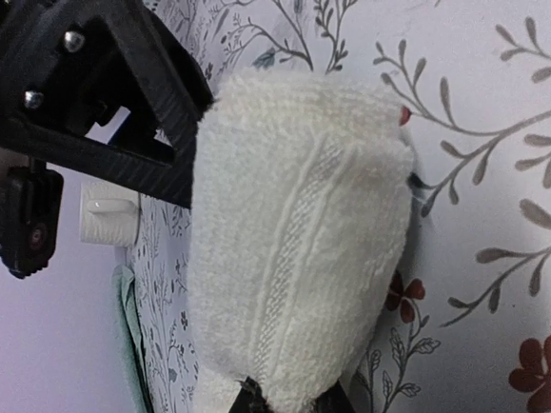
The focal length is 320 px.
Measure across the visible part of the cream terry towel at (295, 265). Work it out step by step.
True size ≈ 4.8 cm
Opposite edges: (191, 260), (392, 271)
Size in pixels = √((392 − 191)² + (271 − 260)²) = 201 px
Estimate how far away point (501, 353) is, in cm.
6.3
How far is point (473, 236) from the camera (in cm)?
7.2
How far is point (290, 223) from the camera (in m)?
0.063
